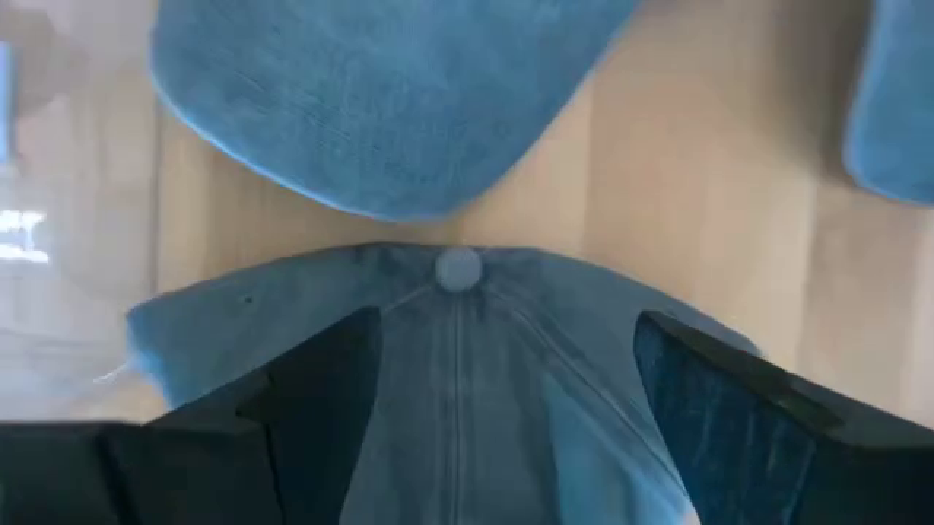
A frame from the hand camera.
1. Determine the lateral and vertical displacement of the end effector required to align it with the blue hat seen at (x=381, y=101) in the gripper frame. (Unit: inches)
1.5 to the left and 2.0 up
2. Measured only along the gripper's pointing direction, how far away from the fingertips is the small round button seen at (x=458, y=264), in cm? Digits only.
6.2
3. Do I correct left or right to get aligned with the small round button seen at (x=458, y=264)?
left
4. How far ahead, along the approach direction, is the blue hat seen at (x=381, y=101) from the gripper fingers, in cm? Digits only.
7.3
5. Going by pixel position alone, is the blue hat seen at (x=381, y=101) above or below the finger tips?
above
